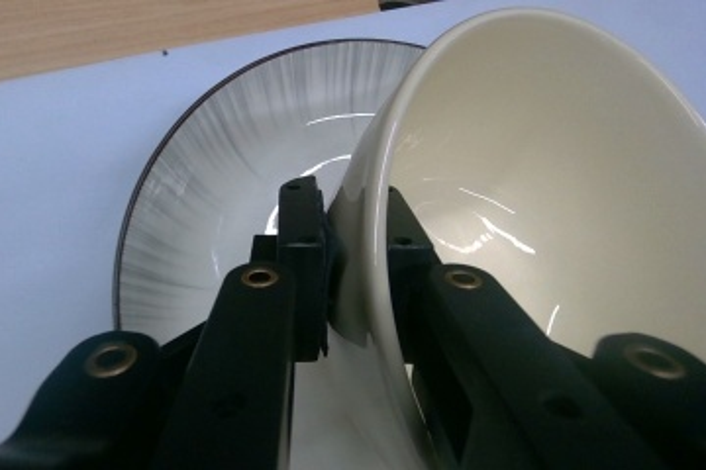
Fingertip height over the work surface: 5.1 centimetres
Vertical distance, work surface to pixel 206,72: 0.0 centimetres
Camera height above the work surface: 14.8 centimetres
